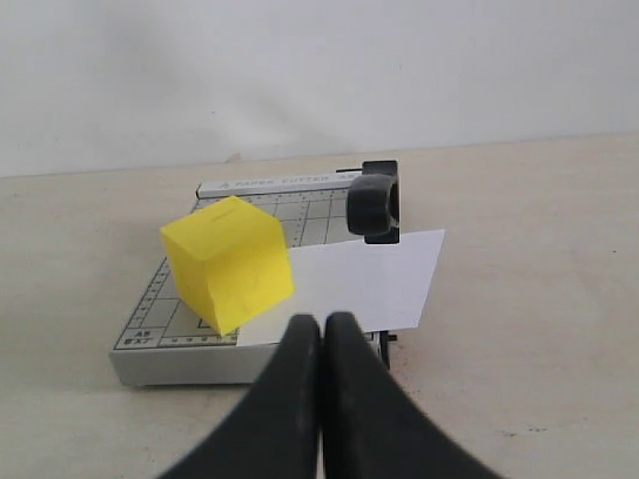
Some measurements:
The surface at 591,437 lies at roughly 0.333 meters from the camera.
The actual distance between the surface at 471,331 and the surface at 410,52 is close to 0.335 meters.
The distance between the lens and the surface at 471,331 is 0.415 meters.
